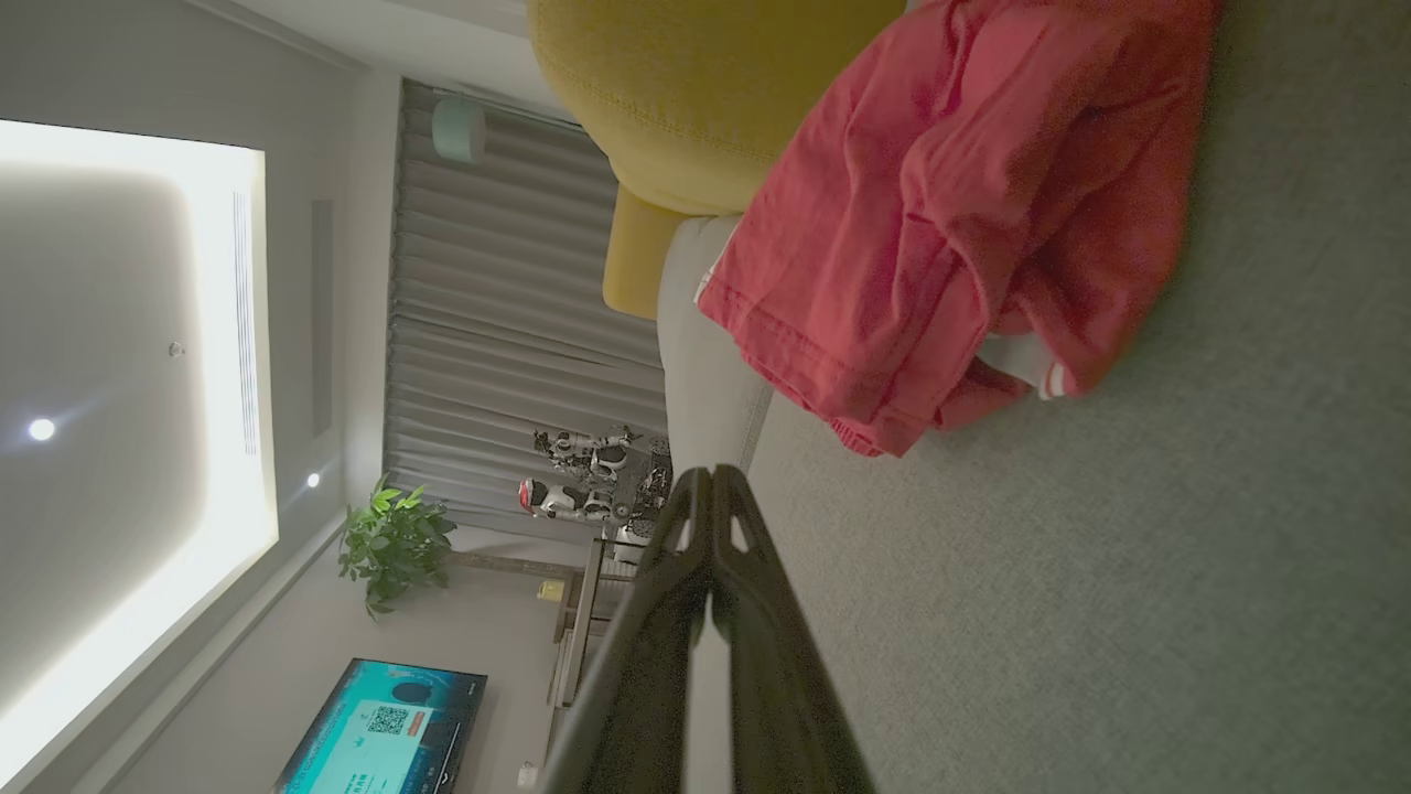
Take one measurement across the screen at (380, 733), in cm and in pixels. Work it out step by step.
Real size ≈ 72.7 cm
Endpoints: (311, 725), (465, 744)
Apparent size = √((465 − 311)² + (744 − 725)²) = 155 px
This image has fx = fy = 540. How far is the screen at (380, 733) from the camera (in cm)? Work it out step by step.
Distance = focal length × real size ÷ apparent size = 540 × 72.7 ÷ 155 = 253.3 cm
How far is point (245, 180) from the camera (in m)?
2.487
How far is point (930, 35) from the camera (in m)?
0.171
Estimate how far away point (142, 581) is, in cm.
240.5
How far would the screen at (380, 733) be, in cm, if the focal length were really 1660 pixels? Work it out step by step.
Distance = focal length × real size ÷ apparent size = 1660 × 72.7 ÷ 155 = 778.6 cm
